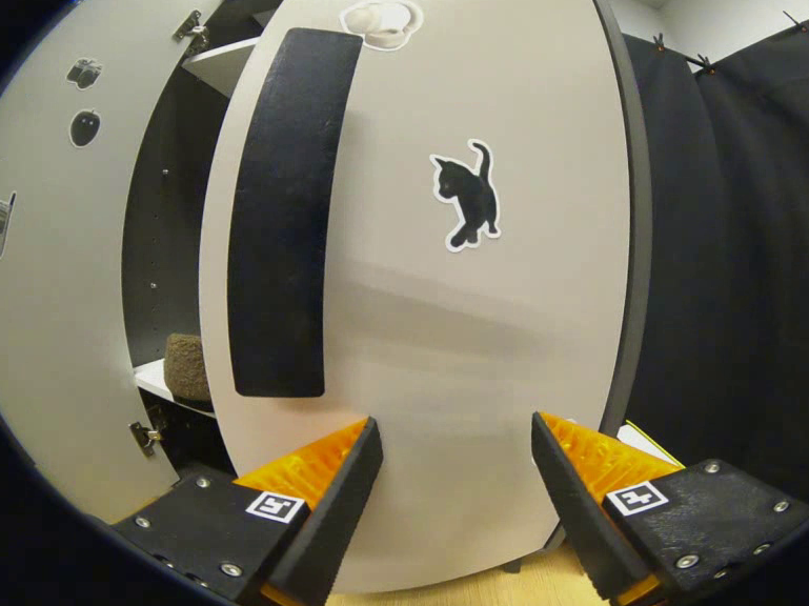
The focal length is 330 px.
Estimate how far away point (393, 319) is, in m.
0.144
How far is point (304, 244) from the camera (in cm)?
12.2
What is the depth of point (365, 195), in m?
0.141
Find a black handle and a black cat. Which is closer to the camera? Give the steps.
Black handle: at (284, 181), depth ≈ 11.6 cm
Black cat: at (467, 192), depth ≈ 15.0 cm
Compare the depths: 11.6 < 15.0
Closer: black handle
